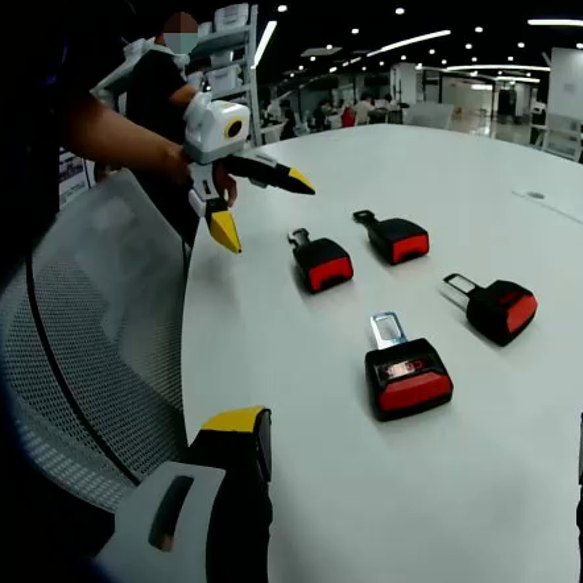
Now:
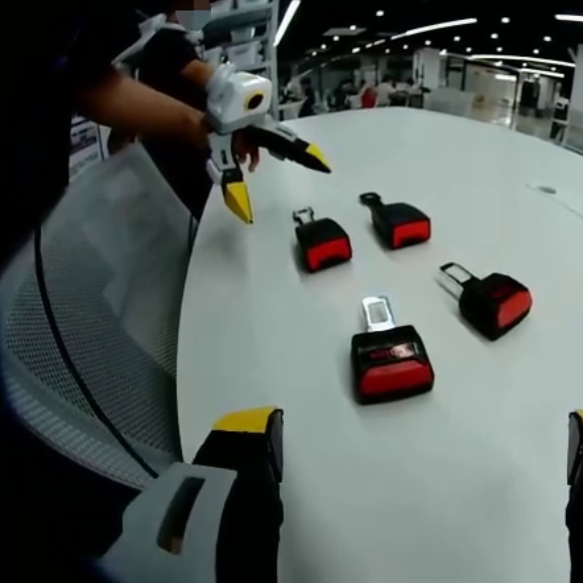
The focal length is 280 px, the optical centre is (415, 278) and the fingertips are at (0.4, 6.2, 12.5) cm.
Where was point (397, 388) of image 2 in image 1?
[417, 401]
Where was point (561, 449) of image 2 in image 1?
[572, 448]
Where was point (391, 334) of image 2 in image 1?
[405, 348]
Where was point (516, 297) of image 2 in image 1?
[522, 302]
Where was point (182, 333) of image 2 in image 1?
[184, 362]
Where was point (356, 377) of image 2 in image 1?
[375, 395]
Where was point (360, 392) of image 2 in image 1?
[380, 409]
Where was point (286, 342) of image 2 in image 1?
[296, 365]
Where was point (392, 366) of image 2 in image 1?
[411, 380]
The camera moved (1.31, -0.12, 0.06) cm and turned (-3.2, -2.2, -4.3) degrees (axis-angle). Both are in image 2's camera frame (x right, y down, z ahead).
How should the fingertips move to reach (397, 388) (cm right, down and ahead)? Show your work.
Match in image 1: (417, 401)
Lens distortion: small
Without the rotation = (417, 401) rotated by (3.2, 2.2, 4.3) degrees = (419, 383)
Shift in x = 419 - 397 = 22 px
Pixels from centre = 419 - 415 = 4 px
Depth = (focal length * move right - pixels from centre * move ahead) / shift = (280 * 1.31 - 4 * 0.06) / 22 = (366.8 - 0.24) / 22 = 366.56 / 22 = 16.7 cm
Right of the camera: about -1.1 cm
Down from the camera: about 6.9 cm
Offset = (right, down, depth) - fingertips = (-1.1, 6.9, 16.7) - (0.4, 6.2, 12.5) = (-1.5, 0.7, 4.2) cm
Would the fingertips close on that exact spot? no
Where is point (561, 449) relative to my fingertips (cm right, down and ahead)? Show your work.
Match in image 1: (572, 448)
Lens distortion: too large to triangulate
Depth: about 14.3 cm
Right of the camera: about 9.7 cm
Down from the camera: about 11.4 cm
Offset = (right, down, depth) - fingertips = (9.7, 11.4, 14.3) - (0.4, 6.2, 12.5) = (9.3, 5.2, 1.8) cm
Would the fingertips close on that exact spot? no
